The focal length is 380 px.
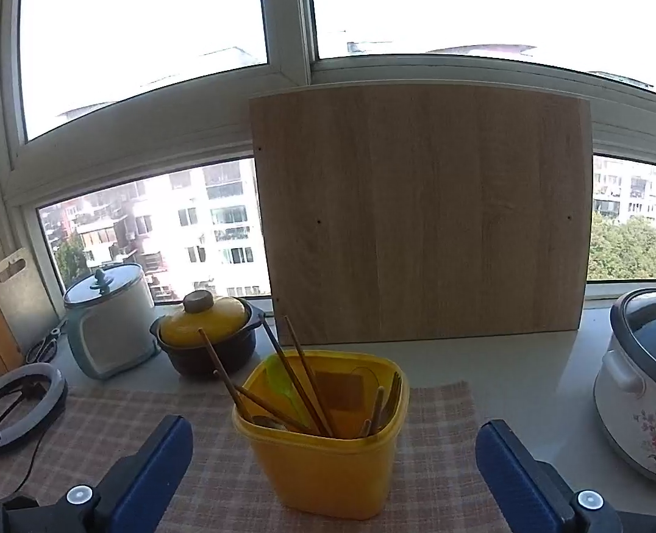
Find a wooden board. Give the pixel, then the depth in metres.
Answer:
[420, 218], 0.556 metres

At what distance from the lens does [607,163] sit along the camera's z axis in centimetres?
59.3

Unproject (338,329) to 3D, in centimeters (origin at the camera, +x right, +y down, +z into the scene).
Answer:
(1.8, 10.3, 61.6)

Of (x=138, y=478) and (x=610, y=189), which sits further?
(x=610, y=189)

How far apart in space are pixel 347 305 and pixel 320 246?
0.348 feet

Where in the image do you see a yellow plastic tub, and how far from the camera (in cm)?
(328,449), 25.4 cm

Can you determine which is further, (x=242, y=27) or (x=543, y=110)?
(x=242, y=27)

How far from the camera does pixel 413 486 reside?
1.131 ft

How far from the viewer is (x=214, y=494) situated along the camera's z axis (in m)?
0.35

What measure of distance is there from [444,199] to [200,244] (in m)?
0.48

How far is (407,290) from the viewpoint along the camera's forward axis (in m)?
0.59

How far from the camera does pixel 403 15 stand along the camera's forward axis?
0.54m

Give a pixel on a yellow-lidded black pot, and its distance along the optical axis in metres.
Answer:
(184, 324), 0.544 metres

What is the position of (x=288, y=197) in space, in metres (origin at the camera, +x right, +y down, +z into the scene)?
(-0.060, -0.105, 0.565)

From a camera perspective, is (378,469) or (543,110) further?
(543,110)

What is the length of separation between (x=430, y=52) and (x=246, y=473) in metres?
0.70

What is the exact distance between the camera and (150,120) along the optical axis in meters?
0.57

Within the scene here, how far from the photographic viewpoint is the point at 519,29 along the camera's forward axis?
1.729ft

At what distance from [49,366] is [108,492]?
71.7cm

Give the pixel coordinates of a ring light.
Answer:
(17,400)

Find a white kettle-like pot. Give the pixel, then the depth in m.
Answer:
(108, 321), 0.552 m

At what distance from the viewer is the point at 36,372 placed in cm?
56.0
